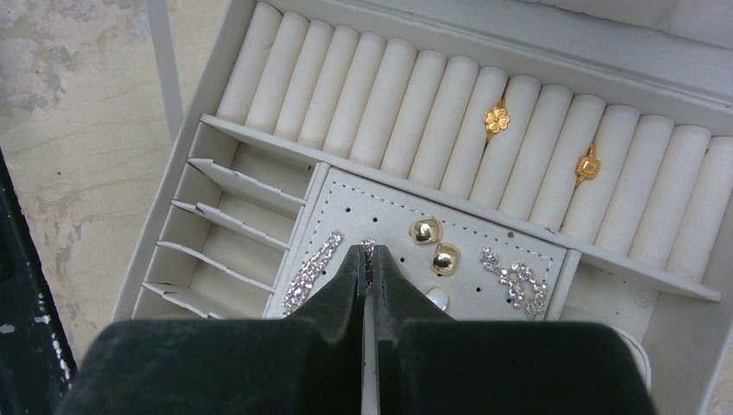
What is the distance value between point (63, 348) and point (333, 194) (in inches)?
9.74

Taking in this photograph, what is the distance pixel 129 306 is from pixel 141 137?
0.480 ft

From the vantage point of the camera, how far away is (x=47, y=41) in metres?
0.28

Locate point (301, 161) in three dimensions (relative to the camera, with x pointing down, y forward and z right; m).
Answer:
(-0.024, 0.171, -0.033)

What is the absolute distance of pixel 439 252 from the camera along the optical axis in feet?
0.49

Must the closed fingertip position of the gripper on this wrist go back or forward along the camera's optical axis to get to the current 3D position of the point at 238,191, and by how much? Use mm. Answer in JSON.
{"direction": "forward", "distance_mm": 37}

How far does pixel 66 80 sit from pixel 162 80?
0.08 m

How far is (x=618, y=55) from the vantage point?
140mm

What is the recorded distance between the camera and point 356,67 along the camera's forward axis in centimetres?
16.9

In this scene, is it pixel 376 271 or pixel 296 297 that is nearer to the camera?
pixel 376 271

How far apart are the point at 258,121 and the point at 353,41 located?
0.06m

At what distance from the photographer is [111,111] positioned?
268mm

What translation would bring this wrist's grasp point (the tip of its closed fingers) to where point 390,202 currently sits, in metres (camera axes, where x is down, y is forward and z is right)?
(-0.020, 0.007, 0.009)

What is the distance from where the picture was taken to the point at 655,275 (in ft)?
0.45

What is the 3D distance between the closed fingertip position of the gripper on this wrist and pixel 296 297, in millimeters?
36

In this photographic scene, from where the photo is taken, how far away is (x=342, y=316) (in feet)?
0.26

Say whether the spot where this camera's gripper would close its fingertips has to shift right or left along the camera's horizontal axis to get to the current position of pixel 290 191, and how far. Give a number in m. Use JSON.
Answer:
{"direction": "left", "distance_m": 0.041}

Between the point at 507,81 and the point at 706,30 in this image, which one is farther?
the point at 507,81

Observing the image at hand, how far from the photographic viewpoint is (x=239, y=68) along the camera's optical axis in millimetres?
174

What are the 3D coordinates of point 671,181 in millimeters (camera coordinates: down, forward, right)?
(-12, 145, 117)

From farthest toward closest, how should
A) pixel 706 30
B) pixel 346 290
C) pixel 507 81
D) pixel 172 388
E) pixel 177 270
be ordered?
pixel 177 270, pixel 507 81, pixel 706 30, pixel 346 290, pixel 172 388

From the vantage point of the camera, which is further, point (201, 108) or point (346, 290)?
point (201, 108)

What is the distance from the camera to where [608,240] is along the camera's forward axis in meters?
0.15

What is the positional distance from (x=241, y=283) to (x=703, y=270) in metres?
0.20

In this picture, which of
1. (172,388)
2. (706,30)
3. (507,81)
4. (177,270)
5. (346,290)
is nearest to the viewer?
(172,388)

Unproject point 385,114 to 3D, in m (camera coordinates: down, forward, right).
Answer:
(-0.044, 0.165, 0.005)

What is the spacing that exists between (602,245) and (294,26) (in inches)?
6.46
